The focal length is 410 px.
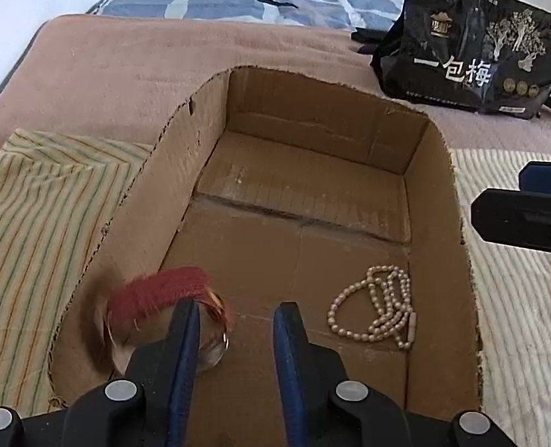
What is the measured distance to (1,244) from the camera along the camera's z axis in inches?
8.82

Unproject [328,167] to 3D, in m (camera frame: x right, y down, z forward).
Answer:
(0.041, -0.043, 0.314)

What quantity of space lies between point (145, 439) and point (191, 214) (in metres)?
0.206

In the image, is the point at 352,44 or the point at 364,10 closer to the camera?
the point at 352,44

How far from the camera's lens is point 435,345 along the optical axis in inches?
7.72

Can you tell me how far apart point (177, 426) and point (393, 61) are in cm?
41.8

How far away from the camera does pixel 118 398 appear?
7.0cm

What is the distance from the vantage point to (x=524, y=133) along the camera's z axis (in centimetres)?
42.8

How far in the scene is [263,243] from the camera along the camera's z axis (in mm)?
257

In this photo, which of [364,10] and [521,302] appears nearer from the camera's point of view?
[521,302]

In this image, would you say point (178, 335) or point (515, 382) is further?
point (515, 382)

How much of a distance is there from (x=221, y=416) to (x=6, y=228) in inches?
7.32

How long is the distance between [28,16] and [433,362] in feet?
1.780

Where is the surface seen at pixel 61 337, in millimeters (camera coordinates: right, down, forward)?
(-81, 45, 137)

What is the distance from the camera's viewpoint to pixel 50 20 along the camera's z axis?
0.431m

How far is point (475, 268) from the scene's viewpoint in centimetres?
27.3

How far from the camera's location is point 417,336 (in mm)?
218
